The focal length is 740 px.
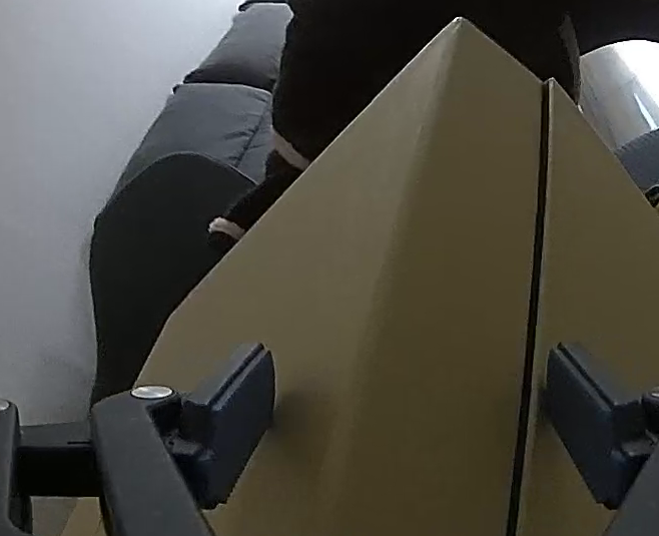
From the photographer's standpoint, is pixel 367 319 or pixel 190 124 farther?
pixel 190 124

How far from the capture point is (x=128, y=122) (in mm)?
1652

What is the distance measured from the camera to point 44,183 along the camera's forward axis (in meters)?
1.365

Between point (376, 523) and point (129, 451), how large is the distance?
1.76 inches

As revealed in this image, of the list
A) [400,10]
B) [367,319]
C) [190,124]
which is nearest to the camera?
[367,319]

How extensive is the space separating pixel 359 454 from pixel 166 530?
0.052 meters

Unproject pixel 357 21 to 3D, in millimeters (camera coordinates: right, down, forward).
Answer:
(28, -274, 809)

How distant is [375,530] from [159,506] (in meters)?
0.048

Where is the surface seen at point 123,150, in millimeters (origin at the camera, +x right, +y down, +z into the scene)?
(-454, -247, 1590)

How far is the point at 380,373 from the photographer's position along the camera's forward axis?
127 millimetres

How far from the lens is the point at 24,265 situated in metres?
1.234

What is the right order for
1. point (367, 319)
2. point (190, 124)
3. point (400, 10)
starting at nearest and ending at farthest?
point (367, 319)
point (400, 10)
point (190, 124)

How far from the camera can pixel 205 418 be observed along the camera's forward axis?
108 millimetres

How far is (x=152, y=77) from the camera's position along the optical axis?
181.6cm

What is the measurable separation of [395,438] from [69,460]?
5.4 cm

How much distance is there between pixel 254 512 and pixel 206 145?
4.592ft

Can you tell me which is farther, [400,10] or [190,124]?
[190,124]

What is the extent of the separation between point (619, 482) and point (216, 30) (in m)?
2.250

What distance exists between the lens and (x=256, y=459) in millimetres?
136

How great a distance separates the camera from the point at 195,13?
7.034ft

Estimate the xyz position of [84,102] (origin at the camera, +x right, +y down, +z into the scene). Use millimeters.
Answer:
(-547, -351, 1571)

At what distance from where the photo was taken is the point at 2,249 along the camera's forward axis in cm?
121.2
